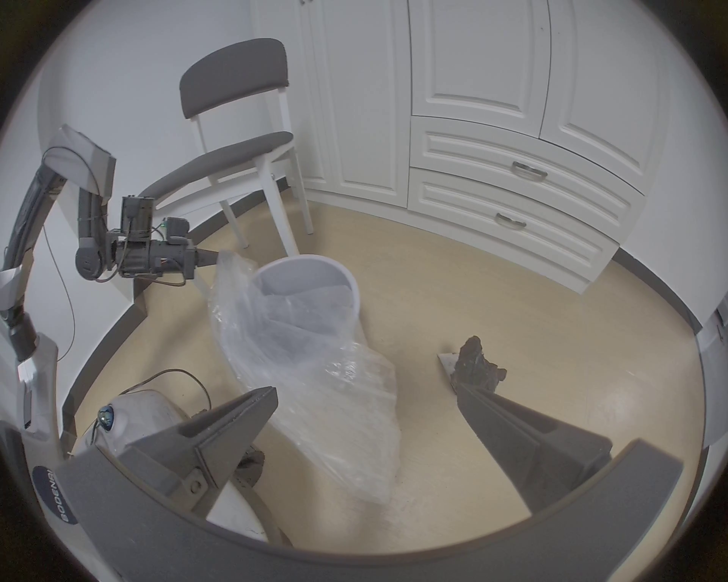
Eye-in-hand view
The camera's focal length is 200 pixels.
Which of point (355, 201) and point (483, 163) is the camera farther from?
point (355, 201)

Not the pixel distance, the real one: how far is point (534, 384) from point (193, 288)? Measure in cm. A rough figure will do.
123

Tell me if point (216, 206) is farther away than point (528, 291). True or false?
True

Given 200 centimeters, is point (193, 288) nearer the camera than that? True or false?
True

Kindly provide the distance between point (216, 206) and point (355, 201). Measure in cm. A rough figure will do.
85

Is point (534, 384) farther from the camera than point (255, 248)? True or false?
False

